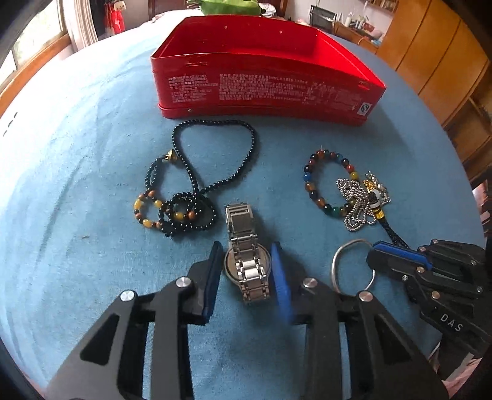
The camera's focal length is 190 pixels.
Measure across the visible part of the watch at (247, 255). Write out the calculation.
Physical size: about 6.3 cm
Endpoints: (247, 203), (247, 302)
Size in the image = 302 - 203 = 99 px
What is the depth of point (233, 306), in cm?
10.9
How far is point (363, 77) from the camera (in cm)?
17.5
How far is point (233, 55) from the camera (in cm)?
11.6
